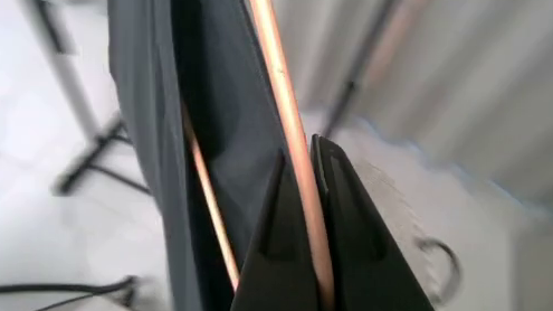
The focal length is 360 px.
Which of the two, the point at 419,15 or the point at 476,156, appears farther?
the point at 476,156

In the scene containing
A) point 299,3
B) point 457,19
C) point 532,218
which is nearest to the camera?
point 457,19

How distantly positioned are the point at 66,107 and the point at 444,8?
1.351 m

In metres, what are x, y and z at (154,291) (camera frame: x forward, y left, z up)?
(1.085, 0.368, -0.411)

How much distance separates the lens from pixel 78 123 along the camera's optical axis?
1324mm

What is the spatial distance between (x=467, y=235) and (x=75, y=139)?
1.540m

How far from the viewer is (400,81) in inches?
51.51

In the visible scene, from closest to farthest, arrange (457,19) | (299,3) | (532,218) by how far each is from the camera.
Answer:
(457,19), (299,3), (532,218)

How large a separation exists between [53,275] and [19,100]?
702 millimetres

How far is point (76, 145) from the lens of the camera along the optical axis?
1293 millimetres

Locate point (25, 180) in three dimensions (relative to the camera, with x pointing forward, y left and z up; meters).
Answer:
(1.191, 0.836, -0.084)

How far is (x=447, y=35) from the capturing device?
1.094 metres

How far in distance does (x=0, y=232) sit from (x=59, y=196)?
0.187 metres

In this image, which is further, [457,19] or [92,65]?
[92,65]

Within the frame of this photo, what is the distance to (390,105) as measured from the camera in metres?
1.417

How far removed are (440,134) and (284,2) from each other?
0.775 meters

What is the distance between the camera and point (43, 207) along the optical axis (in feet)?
3.789

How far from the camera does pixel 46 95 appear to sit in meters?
1.379

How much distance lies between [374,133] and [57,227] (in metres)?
1.247

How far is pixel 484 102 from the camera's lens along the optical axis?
3.917 ft

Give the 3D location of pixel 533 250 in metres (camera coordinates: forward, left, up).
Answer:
(1.310, -0.952, -0.349)

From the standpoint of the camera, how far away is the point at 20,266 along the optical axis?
1.051 meters

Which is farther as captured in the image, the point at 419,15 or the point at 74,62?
the point at 74,62
